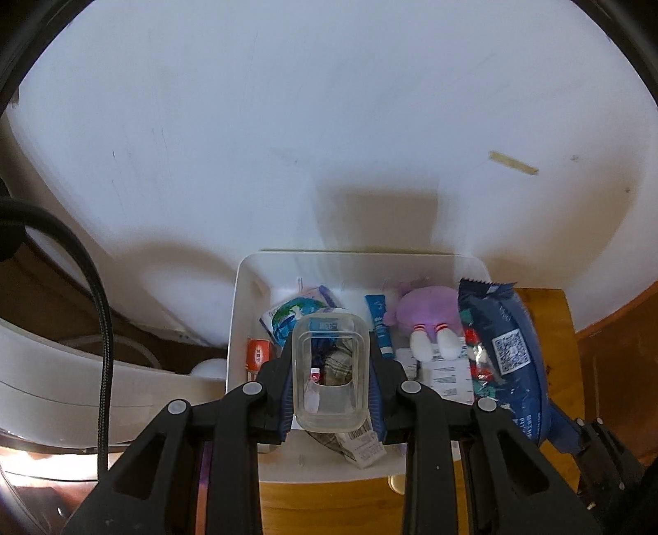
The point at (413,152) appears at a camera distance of 20.4 centimeters.
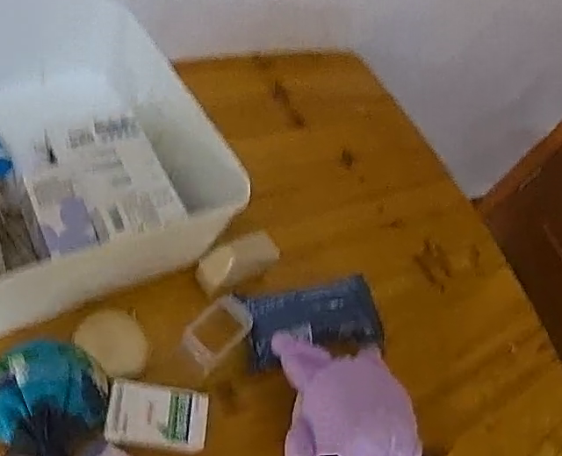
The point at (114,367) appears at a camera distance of 31.0 centimeters.
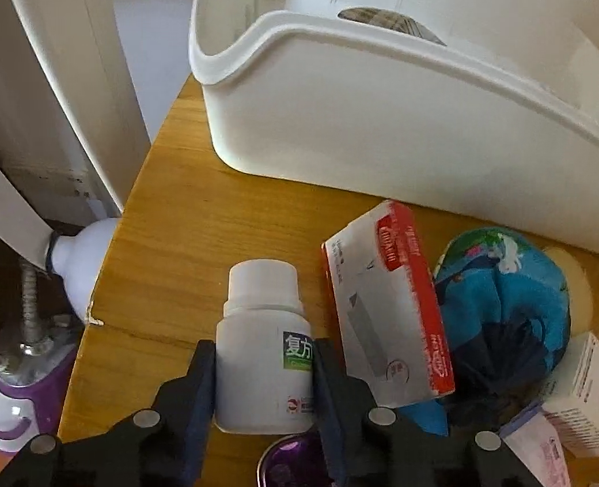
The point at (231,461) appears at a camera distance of 11.2 centimeters.
